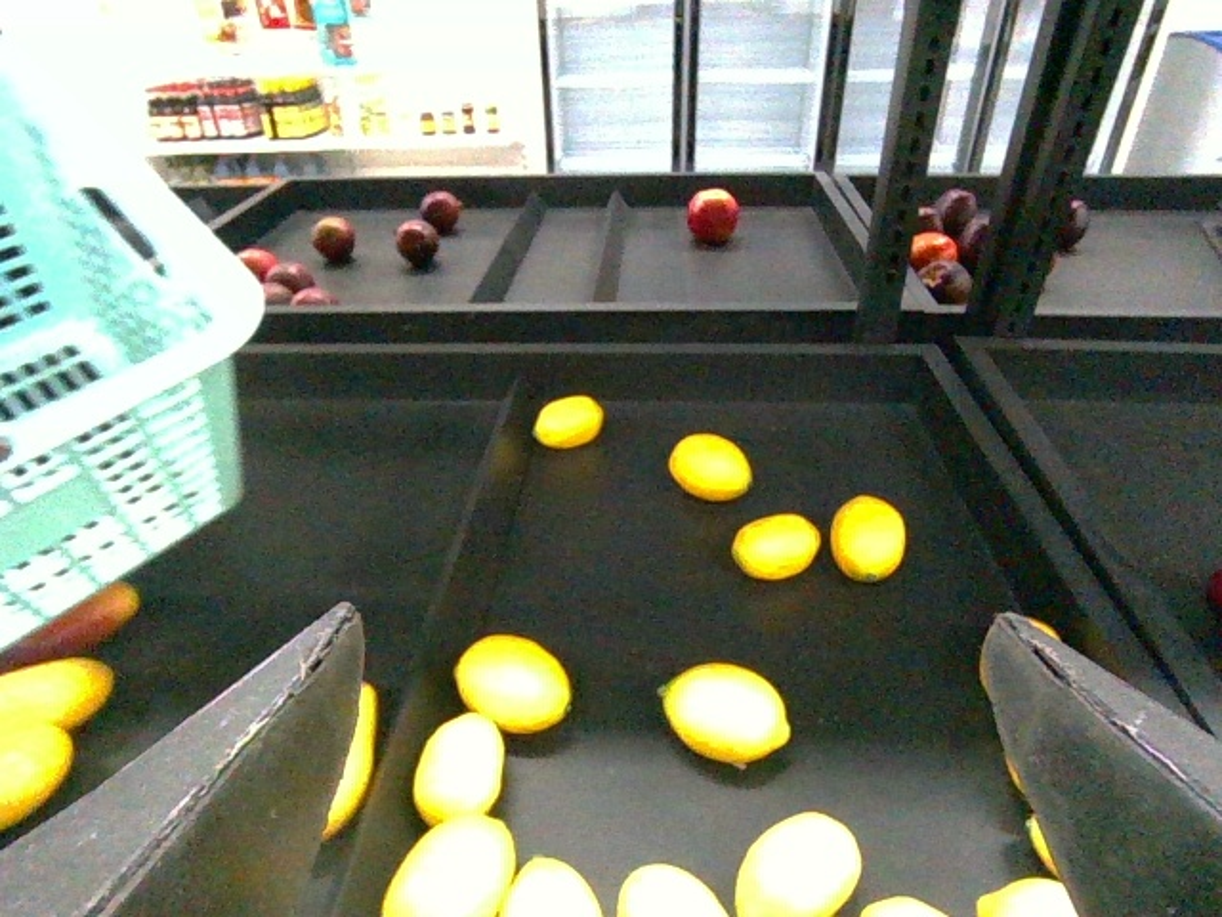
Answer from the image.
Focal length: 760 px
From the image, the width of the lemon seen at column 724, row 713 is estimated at 8.0 cm.
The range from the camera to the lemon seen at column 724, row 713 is 54.0 cm.
